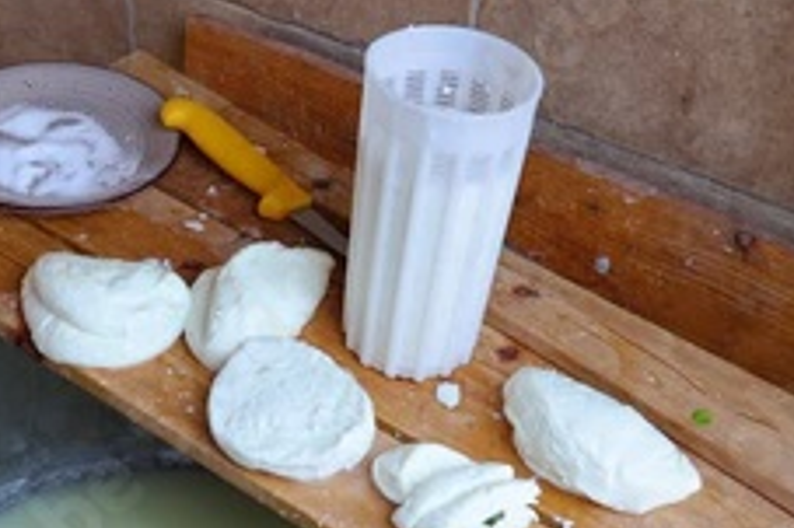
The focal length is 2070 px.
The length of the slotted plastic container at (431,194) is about 0.23 m.
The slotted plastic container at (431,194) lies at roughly 1.33 m from the camera.
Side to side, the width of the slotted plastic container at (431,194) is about 0.10 m.
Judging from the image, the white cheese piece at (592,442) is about 0.14 m long.
